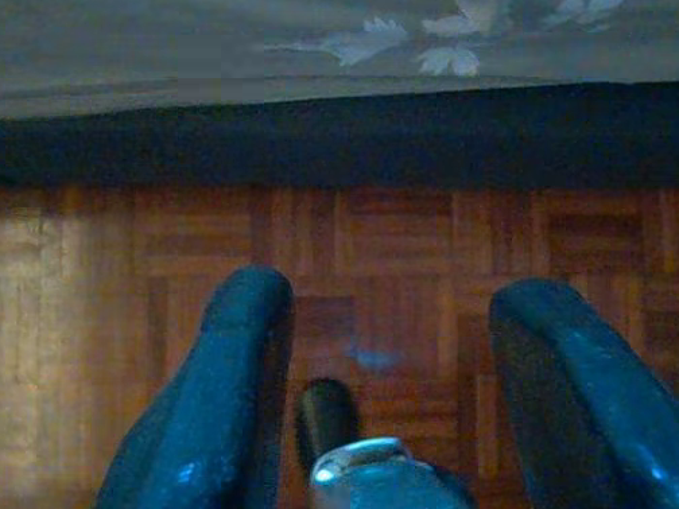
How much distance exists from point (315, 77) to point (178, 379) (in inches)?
14.07

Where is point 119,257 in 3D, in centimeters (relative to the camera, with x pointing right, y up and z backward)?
(-26.4, -0.5, -66.8)

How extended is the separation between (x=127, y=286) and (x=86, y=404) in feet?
0.475

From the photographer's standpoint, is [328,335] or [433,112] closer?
[433,112]

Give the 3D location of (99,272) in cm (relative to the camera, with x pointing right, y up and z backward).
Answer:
(-28.7, -2.2, -66.5)

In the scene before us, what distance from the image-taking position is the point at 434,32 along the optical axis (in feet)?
1.119

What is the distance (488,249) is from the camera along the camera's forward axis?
0.687 meters

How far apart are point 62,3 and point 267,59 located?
4.82 inches

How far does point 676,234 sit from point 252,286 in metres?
0.787

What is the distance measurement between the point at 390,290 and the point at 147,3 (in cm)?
44.2

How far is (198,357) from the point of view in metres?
0.070

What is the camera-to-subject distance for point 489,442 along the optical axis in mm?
658

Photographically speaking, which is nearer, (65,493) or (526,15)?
(526,15)

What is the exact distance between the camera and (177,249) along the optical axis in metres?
0.671

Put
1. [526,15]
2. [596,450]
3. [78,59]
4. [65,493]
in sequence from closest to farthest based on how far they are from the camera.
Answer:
[596,450] < [526,15] < [78,59] < [65,493]

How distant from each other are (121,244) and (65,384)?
0.577ft

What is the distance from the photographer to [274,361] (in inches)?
3.05

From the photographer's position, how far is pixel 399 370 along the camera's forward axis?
0.665 meters

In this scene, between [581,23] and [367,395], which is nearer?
[581,23]

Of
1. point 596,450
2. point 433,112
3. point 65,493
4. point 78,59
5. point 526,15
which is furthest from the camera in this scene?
point 65,493

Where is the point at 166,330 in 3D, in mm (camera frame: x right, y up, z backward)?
(-205, -91, -657)

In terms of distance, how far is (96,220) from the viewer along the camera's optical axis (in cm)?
67.2

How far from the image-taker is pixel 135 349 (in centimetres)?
65.1
